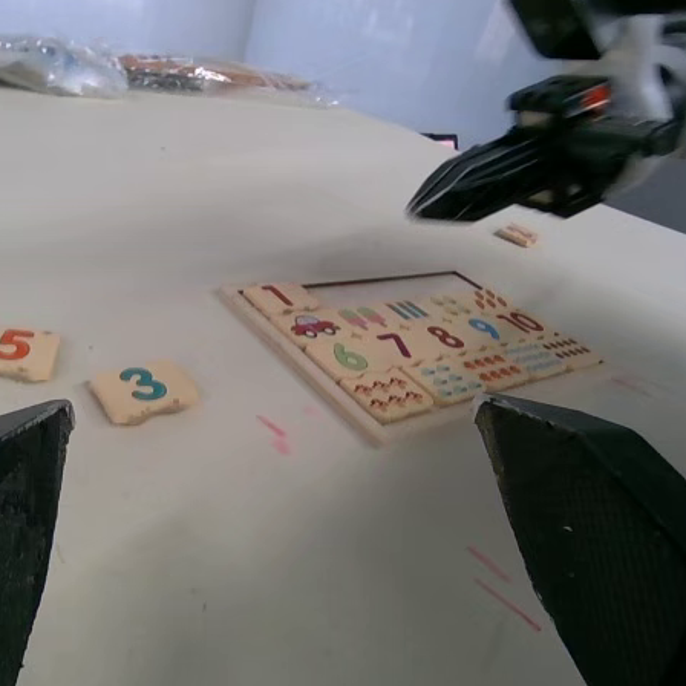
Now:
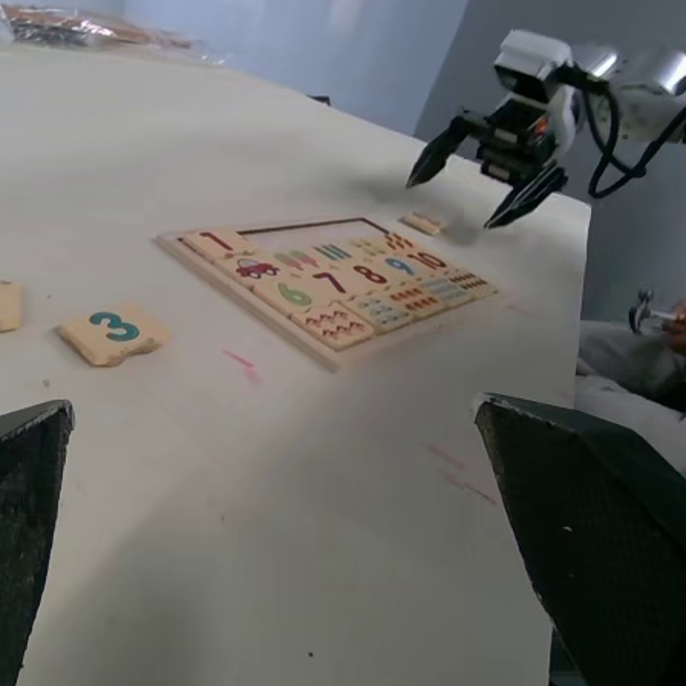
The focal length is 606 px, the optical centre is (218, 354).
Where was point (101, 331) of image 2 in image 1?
[128, 388]
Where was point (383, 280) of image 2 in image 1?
[460, 344]
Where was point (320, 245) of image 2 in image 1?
[395, 302]
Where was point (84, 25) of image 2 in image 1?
[199, 71]
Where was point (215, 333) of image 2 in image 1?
[252, 395]
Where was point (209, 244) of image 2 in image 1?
[268, 298]
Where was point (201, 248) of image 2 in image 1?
[259, 303]
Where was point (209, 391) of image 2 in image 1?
[227, 460]
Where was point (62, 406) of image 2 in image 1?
on the gripper
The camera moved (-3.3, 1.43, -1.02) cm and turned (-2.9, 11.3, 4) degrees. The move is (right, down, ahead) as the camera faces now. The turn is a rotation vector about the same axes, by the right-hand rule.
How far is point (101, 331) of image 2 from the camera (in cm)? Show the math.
Match in image 1: (128, 388)
Lens distortion: small
Without the rotation = (128, 388) rotated by (2.9, -11.3, -4) degrees = (3, 369)
Disparity in x = 3 − 101 = -98 px
Pixels from centre = 3 − 218 = -215 px
Depth = (focal length × move right − pixels from centre × move ahead) / disparity = (606 × (-3.3) − (-215) × (-1.02)) / (-98) = (-1999.8 − 219.3) / (-98) = -2219.1 / (-98) = 22.6 cm
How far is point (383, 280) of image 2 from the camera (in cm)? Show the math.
Match in image 1: (460, 344)
Lens distortion: small
Without the rotation = (460, 344) rotated by (2.9, -11.3, -4) degrees = (328, 303)
Disparity in x = 328 − 383 = -55 px
Pixels from centre = 328 − 218 = 110 px
Depth = (focal length × move right − pixels from centre × move ahead) / disparity = (606 × (-3.3) − 110 × (-1.02)) / (-55) = (-1999.8 − (-112.2)) / (-55) = -1887.6 / (-55) = 34.3 cm
